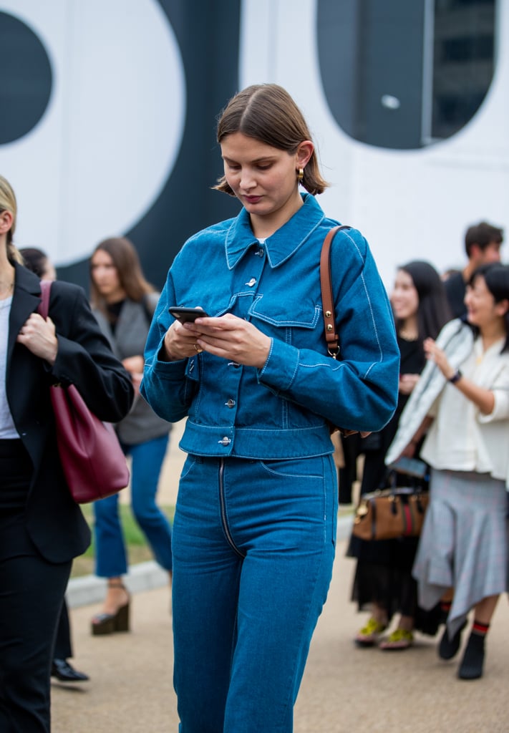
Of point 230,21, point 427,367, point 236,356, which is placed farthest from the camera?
point 230,21

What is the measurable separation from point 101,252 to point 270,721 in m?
4.37

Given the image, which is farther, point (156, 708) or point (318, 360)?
point (156, 708)

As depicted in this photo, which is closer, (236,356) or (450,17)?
(236,356)

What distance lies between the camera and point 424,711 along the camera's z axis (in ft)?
16.8

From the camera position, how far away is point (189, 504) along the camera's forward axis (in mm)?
2887

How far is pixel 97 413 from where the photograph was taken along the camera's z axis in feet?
12.4

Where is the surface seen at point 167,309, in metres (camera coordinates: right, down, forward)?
(-0.25, -0.16, 2.94)

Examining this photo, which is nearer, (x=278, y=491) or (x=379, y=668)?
(x=278, y=491)

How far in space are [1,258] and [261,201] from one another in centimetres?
117

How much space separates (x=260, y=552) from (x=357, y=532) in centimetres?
336

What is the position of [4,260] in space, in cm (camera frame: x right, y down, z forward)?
(-87, -37, 362)

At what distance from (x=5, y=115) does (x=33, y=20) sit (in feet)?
4.96

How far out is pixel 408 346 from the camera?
6.52 metres

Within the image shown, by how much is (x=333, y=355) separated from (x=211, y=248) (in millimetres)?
500

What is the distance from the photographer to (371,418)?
111 inches

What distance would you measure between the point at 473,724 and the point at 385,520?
1362 mm

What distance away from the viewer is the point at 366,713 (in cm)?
506

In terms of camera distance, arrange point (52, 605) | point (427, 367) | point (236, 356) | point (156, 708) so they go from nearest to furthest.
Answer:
point (236, 356), point (52, 605), point (156, 708), point (427, 367)

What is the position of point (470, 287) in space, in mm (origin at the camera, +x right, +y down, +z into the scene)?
(1249, -457, 5984)

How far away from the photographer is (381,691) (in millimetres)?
5434

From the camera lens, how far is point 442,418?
19.6 ft

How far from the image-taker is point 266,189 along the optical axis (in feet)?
9.27
